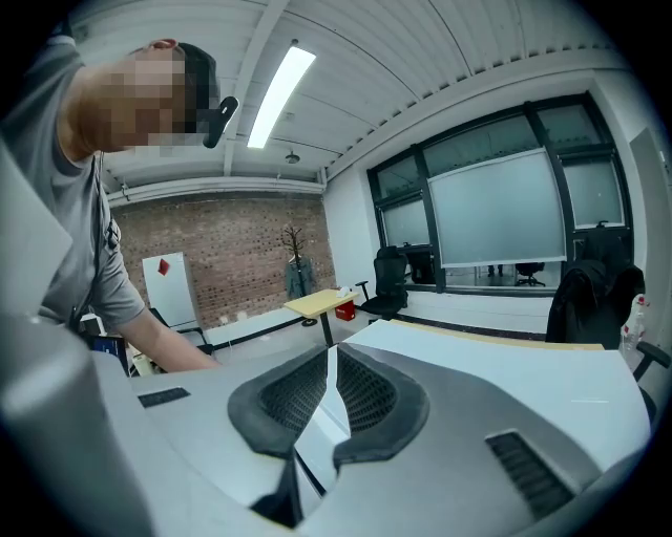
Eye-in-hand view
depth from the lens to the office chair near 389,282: 2.21m
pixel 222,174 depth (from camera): 2.24m
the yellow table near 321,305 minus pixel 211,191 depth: -0.56m
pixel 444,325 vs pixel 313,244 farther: pixel 313,244
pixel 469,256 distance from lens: 1.75m
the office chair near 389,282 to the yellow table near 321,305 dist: 1.18m
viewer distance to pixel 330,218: 3.38m
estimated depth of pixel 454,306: 1.66m
